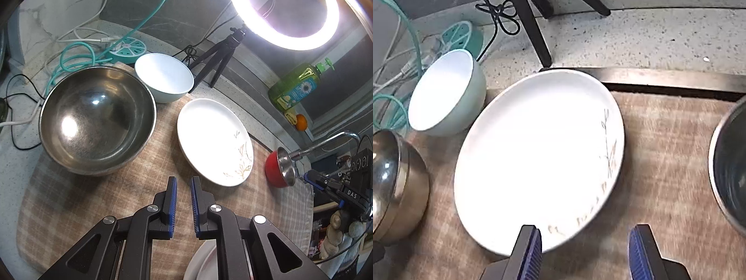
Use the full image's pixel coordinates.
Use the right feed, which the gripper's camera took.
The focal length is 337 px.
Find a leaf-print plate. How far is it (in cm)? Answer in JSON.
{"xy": [539, 156], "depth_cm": 32.7}
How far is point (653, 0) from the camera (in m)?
0.373
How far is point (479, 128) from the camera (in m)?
0.344
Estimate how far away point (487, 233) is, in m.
0.285
